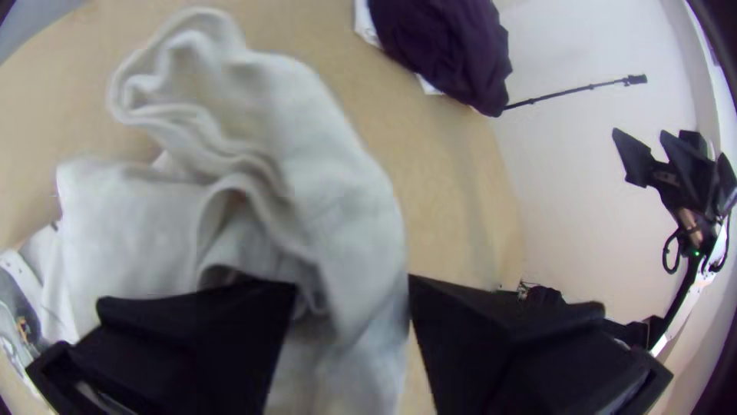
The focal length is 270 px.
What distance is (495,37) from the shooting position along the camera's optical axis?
1.032ft

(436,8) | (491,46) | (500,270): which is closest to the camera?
(436,8)

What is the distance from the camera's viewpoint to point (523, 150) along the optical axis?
4.264 ft

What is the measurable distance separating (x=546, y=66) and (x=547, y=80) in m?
0.086

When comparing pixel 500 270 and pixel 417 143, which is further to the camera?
pixel 500 270

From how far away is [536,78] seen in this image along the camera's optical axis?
3.744 feet

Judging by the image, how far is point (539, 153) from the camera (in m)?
1.222

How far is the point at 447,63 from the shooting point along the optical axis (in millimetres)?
306

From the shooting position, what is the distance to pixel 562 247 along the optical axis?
3.816 ft

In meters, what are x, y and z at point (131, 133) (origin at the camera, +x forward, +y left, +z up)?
(0.143, 0.165, 0.060)

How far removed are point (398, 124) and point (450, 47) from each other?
0.471 feet

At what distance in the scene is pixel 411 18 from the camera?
241 mm

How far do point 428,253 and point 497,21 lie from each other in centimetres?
40.4

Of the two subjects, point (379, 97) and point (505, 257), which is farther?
point (505, 257)

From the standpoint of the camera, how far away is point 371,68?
295 mm

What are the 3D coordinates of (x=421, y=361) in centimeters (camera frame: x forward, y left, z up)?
(31.0, -9.7, -20.2)

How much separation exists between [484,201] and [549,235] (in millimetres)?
1245

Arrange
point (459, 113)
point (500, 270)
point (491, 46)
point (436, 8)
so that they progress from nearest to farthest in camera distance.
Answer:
point (436, 8) < point (491, 46) < point (459, 113) < point (500, 270)

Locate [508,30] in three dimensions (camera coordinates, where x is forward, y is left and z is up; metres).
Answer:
(1.098, -0.958, 1.099)

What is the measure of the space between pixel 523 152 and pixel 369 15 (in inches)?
57.22

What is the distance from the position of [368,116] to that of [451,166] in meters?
0.170

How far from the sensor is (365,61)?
11.43 inches

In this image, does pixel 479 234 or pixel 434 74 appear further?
pixel 479 234
